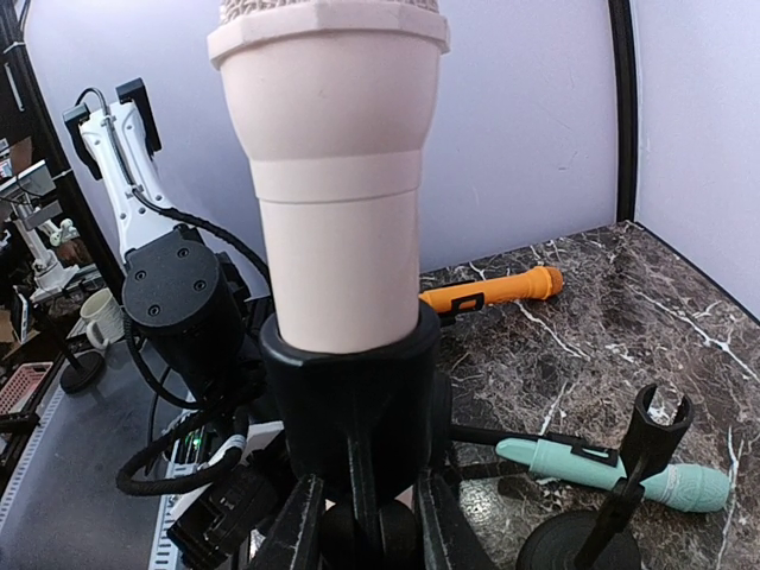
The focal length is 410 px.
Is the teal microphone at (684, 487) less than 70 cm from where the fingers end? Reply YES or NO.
YES
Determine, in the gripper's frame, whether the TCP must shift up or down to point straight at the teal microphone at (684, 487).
down
